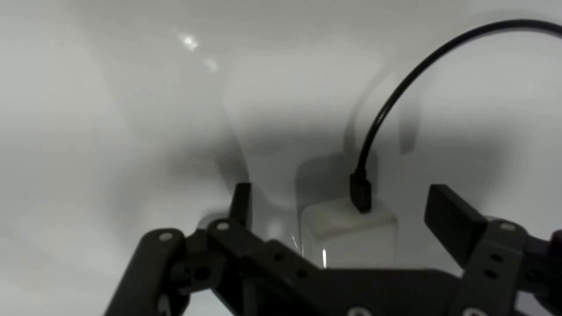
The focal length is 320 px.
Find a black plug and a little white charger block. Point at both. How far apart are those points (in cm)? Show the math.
Black plug: at (360, 184), depth ≈ 15.8 cm
Little white charger block: at (348, 237), depth ≈ 15.2 cm
Offset in the image plane ≈ 2.5 cm
Depth offset = 15.8 − 15.2 = 0.6 cm
Total distance = √(offset in the image plane² + depth offset²) = √(2.5² + 0.6²) = 2.6 cm
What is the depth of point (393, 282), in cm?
9.0
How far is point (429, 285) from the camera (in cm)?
9.0
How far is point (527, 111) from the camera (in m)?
0.183
